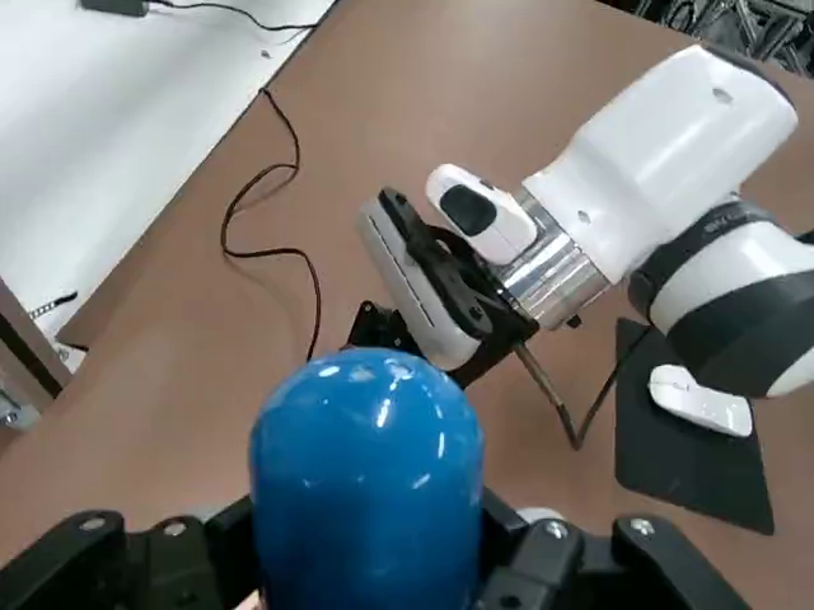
Distance from the fingertips to the lampshade at (366, 477): 5.6 cm.
